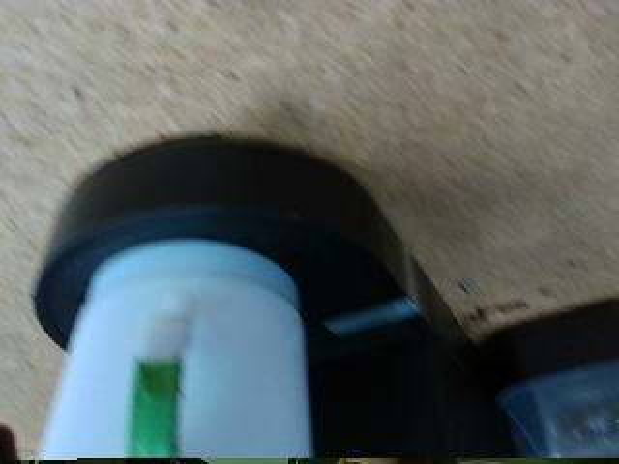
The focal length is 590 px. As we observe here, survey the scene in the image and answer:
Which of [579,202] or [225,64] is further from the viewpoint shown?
[579,202]

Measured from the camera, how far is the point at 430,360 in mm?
213

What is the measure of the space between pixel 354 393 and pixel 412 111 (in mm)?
107

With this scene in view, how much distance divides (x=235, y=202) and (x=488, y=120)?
0.260ft

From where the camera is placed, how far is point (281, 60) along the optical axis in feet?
0.512

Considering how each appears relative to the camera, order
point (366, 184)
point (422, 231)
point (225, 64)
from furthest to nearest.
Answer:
point (422, 231) > point (366, 184) > point (225, 64)

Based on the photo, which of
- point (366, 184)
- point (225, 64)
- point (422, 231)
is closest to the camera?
point (225, 64)

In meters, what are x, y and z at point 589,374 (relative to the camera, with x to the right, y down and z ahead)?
(0.113, 0.060, 0.250)

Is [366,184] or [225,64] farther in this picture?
[366,184]

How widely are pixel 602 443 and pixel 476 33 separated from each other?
0.231 metres

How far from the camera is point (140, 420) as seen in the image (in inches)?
4.05

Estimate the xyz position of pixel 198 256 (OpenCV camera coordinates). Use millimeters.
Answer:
(-34, 7, 164)

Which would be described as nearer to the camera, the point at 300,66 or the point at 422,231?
the point at 300,66

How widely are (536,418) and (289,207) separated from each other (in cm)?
17.7

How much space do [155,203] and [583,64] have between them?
0.401ft

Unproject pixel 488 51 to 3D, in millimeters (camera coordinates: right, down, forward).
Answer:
(45, -48, 157)

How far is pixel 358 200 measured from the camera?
0.605ft

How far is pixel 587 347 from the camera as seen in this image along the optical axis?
0.256 meters

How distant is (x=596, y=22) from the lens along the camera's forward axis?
0.500ft

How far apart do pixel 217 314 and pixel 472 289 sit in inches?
5.33

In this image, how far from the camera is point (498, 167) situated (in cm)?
19.3

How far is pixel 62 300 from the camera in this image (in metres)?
0.185

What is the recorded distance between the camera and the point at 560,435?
0.938ft
